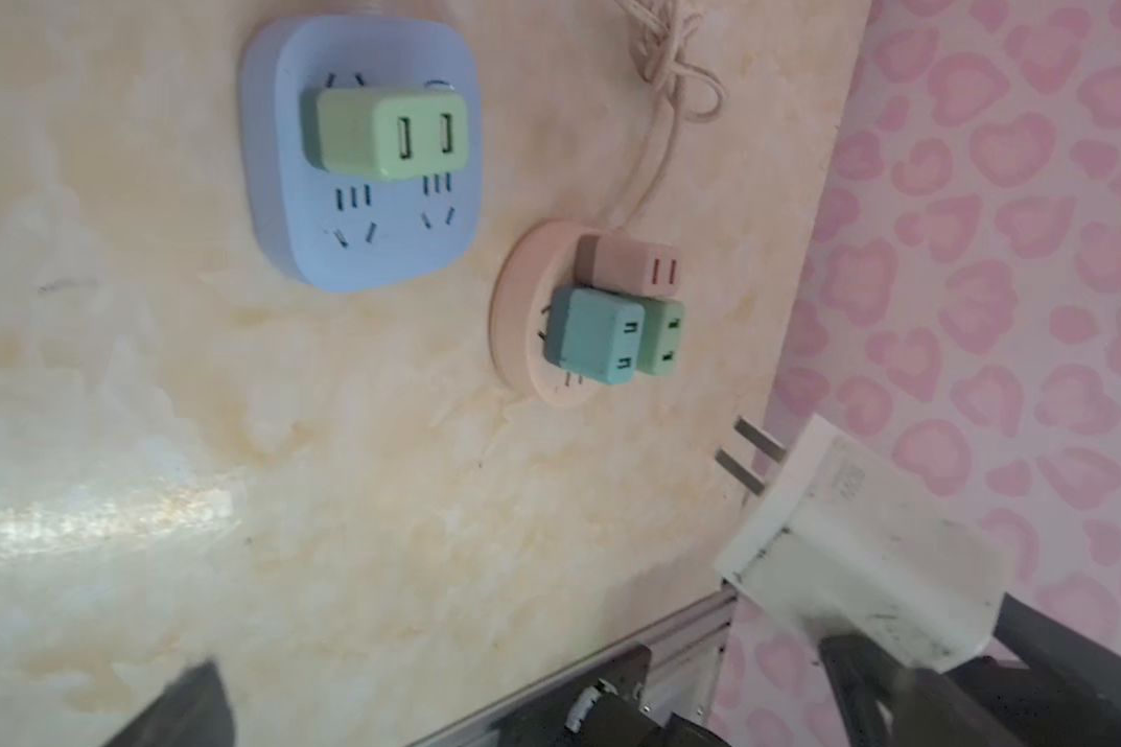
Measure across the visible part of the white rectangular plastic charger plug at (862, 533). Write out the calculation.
Real span: about 5.0 cm
Opposite edges: (798, 633), (902, 471)
Apparent span = sqrt((902 - 798)^2 + (633 - 471)^2) = 193 px
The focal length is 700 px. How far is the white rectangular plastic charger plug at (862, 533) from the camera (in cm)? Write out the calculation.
Depth = focal length * real span / apparent span = 700 * 5.0 / 193 = 18.1 cm
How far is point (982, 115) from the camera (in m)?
0.720
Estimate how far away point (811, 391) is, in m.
0.798
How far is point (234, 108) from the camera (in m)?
0.260
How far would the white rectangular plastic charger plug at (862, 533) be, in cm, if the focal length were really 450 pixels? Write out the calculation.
Depth = focal length * real span / apparent span = 450 * 5.0 / 193 = 11.7 cm
